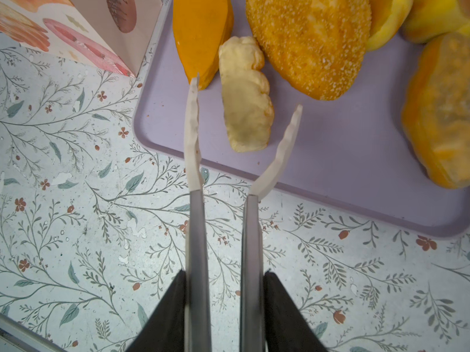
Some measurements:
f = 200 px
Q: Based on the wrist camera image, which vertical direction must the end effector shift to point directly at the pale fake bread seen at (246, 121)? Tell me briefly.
Go up to aim at the pale fake bread.

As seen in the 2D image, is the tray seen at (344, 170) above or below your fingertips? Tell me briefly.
In the 2D image, the tray seen at (344, 170) is above the fingertips.

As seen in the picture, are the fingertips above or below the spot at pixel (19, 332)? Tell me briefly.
The fingertips appear above the spot at pixel (19, 332) in the picture.

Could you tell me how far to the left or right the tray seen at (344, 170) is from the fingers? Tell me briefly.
It's 5.2 in right.

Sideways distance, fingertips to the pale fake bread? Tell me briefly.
I'd say 0.8 in right.

